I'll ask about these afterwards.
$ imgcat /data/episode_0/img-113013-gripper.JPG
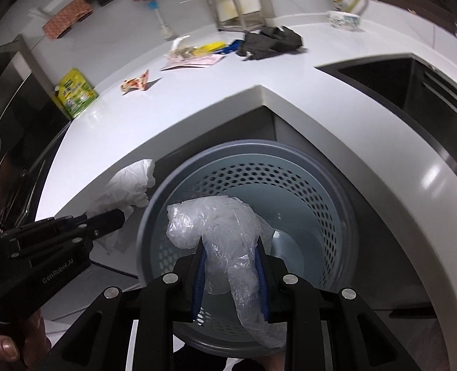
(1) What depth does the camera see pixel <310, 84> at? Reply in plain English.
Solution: The depth is 204 mm.
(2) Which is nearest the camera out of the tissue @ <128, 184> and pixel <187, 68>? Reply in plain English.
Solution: The tissue @ <128, 184>, I think.
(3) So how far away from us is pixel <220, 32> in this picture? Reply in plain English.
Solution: It's about 571 mm away.
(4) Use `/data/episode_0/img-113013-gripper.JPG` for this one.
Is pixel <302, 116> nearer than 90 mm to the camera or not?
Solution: No
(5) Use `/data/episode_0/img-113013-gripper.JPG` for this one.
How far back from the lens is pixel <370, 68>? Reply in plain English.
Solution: I'd estimate 211 mm.
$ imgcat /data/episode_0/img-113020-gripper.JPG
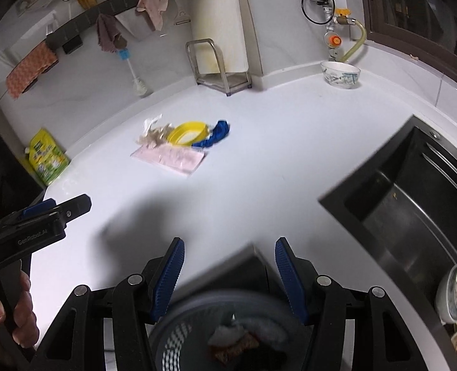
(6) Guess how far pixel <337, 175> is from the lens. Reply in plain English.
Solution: About 239 mm.
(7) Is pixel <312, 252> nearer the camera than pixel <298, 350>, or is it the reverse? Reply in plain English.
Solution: The closer one is pixel <298, 350>.
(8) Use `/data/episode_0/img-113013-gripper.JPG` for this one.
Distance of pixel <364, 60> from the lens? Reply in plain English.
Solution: 227 mm.
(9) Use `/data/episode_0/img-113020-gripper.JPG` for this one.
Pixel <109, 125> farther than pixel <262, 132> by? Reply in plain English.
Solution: 207 mm, approximately.
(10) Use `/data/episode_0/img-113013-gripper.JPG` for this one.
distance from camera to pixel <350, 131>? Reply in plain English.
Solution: It's roughly 146 mm from the lens.
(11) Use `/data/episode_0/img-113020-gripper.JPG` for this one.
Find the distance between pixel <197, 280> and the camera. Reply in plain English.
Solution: About 189 mm.
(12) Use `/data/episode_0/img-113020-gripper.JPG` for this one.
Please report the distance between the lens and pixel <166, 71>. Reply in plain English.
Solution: Close to 544 mm.
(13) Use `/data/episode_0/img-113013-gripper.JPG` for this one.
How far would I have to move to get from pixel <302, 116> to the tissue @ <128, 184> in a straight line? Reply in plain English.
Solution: I'd say 183 mm.
